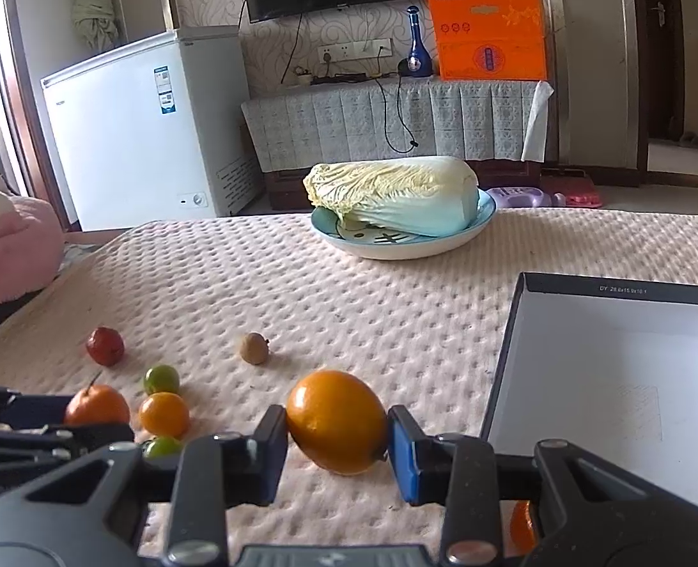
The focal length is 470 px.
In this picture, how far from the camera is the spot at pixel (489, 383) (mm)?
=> 296 mm
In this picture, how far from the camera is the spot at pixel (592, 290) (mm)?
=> 316 mm
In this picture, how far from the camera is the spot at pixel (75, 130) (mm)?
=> 1801 mm
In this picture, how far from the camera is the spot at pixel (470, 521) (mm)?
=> 63 mm
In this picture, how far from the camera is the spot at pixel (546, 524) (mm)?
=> 70 mm
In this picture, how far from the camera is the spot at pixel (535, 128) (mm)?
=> 1554 mm
